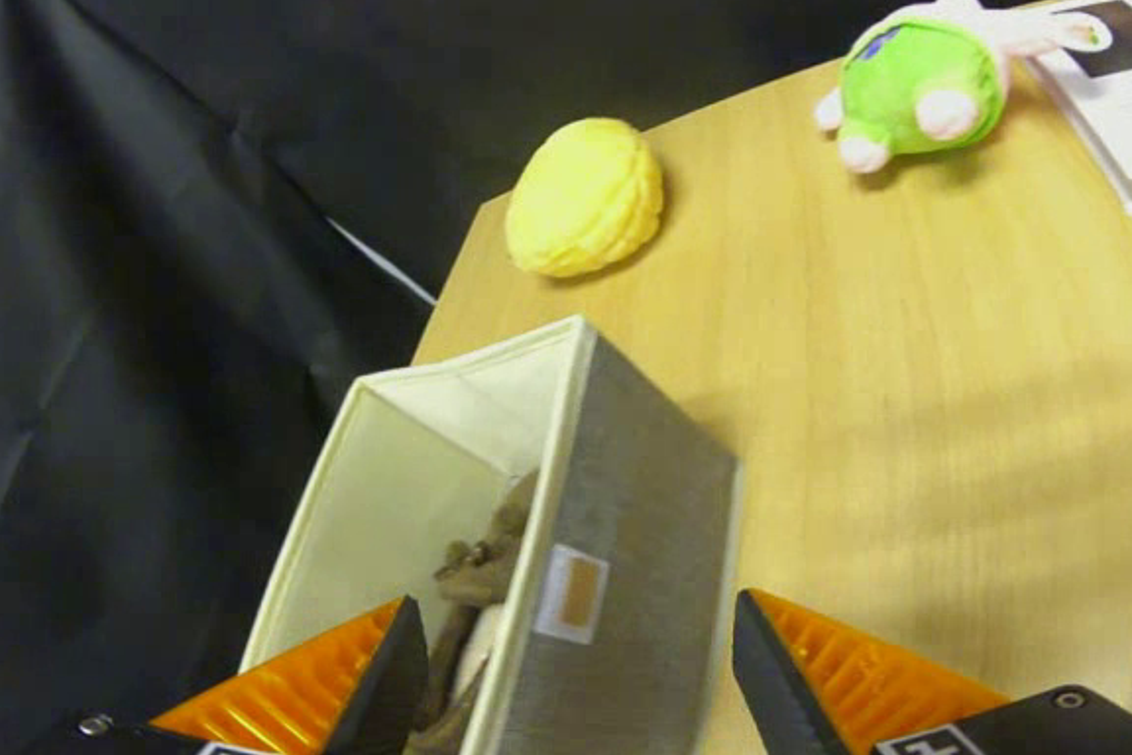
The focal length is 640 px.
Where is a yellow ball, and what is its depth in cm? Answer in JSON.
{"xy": [584, 195], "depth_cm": 54.9}
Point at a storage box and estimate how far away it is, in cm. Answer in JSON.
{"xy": [555, 590], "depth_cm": 21.4}
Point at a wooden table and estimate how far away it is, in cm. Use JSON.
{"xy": [967, 394], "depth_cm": 31.6}
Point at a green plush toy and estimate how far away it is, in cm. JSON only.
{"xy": [928, 85], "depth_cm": 33.8}
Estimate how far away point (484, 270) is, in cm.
77.5
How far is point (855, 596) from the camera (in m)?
0.291
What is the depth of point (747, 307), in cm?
47.0
